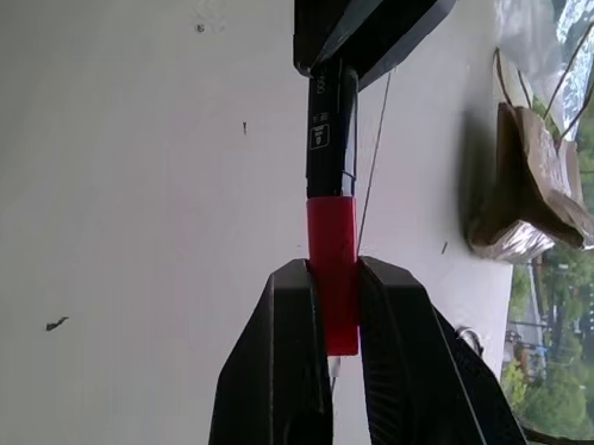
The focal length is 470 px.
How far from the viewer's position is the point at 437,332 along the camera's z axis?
7.1 centimetres

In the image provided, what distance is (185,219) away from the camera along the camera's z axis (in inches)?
6.92

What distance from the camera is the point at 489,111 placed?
48.1cm

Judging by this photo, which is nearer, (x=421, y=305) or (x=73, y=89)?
(x=421, y=305)

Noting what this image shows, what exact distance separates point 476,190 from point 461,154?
0.05m

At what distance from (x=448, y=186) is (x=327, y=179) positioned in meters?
0.33

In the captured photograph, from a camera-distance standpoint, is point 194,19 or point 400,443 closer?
point 400,443

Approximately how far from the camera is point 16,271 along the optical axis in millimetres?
123

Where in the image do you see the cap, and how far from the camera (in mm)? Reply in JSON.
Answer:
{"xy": [332, 270], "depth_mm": 98}

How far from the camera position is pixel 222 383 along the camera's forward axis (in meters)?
0.07

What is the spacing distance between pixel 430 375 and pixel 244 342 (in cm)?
2.7

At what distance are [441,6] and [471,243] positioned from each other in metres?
0.35

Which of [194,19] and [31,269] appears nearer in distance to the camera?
[31,269]

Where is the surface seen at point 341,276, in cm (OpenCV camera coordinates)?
(0.9, 1.1, 9.8)

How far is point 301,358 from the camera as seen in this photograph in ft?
0.21

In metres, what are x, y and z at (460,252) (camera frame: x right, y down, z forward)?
(0.142, 0.027, 0.424)

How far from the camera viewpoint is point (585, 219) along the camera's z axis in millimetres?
396

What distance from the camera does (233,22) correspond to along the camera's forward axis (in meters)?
0.20
